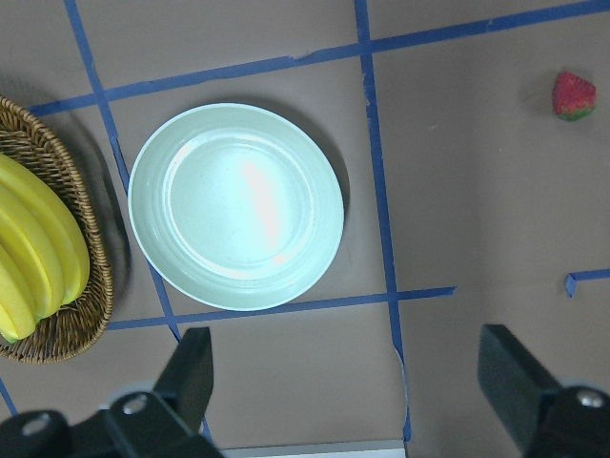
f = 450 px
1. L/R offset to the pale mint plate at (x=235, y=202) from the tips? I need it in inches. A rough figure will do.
Left by 4 in
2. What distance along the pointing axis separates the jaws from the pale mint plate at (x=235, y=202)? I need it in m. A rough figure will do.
0.26 m
